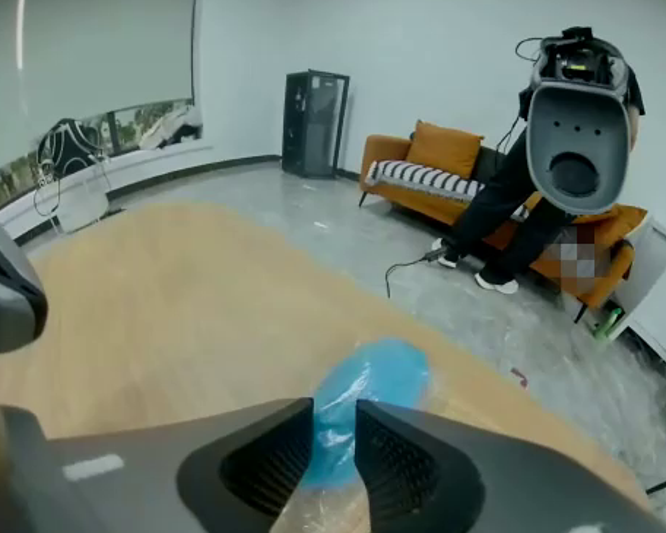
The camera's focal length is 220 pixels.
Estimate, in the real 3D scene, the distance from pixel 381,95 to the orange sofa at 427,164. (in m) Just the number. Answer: 0.84
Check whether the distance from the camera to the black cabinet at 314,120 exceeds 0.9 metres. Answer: Yes
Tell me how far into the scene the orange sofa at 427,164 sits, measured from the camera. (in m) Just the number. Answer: 1.51
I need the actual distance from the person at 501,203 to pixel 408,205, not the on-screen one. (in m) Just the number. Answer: 0.61
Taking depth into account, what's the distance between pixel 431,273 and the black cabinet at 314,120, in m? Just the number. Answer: 1.82
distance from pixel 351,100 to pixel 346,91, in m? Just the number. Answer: 0.13
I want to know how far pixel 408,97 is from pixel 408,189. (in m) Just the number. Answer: 1.01
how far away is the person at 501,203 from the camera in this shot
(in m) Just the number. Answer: 0.82
